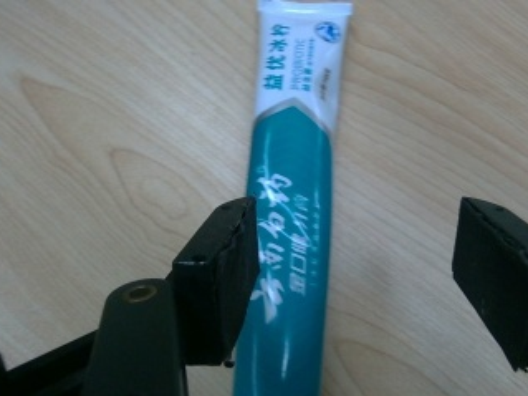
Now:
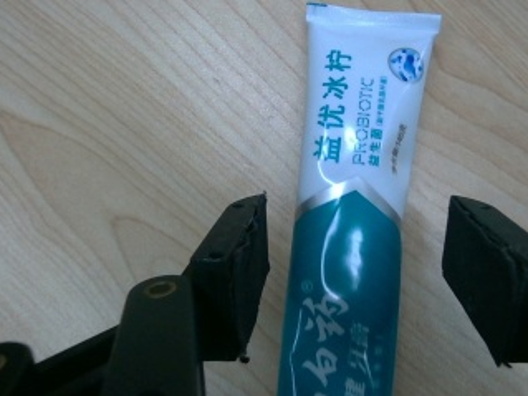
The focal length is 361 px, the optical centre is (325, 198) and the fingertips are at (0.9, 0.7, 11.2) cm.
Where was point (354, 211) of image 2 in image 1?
[293, 120]
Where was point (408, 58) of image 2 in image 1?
[329, 28]
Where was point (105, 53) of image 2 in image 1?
[108, 37]
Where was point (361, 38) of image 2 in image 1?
[295, 18]
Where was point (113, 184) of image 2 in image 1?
[112, 126]
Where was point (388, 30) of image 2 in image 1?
[314, 13]
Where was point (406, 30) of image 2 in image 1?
[327, 13]
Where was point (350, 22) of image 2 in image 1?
[287, 9]
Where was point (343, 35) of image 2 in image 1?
[283, 17]
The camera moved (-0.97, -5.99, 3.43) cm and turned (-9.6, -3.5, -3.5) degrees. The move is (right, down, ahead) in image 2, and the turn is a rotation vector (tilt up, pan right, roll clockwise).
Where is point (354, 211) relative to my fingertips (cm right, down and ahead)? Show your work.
Same point in image 1: (293, 120)
Lens distortion: small
With the camera's turn undone = (293, 120) rotated by (9.6, 3.5, 3.5) degrees = (321, 53)
Shift in y = 53 - 211 = -158 px
Pixels from centre = 53 - 198 = -145 px
Depth = (focal length * move down - pixels from centre * move ahead) / shift = (361 * (-5.99) - (-145) * 3.43) / (-158) = (-2162.39 - (-497.35)) / (-158) = -1665.04 / (-158) = 10.5 cm
Right of the camera = (x - centre x) * depth / focal length = (354 - 325) * 10.5 / 361 = 0.8 cm
Down from the camera = (y - centre y) * depth / focal length = (211 - 198) * 10.5 / 361 = 0.4 cm
Offset = (right, down, depth) - fingertips = (0.8, 0.4, 10.5) - (0.9, 0.7, 11.2) = (-0.1, -0.3, -0.7) cm
If I closed now, would that point be between the fingertips? yes
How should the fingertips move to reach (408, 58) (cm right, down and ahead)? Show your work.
Same point in image 1: (329, 28)
Lens distortion: small
With the camera's turn undone = (329, 28) rotated by (9.6, 3.5, 3.5) degrees = (366, -52)
Shift in y = -52 - 58 = -110 px
Pixels from centre = -52 - 198 = -250 px
Depth = (focal length * move down - pixels from centre * move ahead) / shift = (361 * (-5.99) - (-250) * 3.43) / (-110) = (-2162.39 - (-857.5)) / (-110) = -1304.89 / (-110) = 11.9 cm
Right of the camera = (x - centre x) * depth / focal length = (408 - 325) * 11.9 / 361 = 2.7 cm
Down from the camera = (y - centre y) * depth / focal length = (58 - 198) * 11.9 / 361 = -4.6 cm
Offset = (right, down, depth) - fingertips = (2.7, -4.6, 11.9) - (0.9, 0.7, 11.2) = (1.8, -5.3, 0.7) cm
If I closed now, would that point be between the fingertips? no
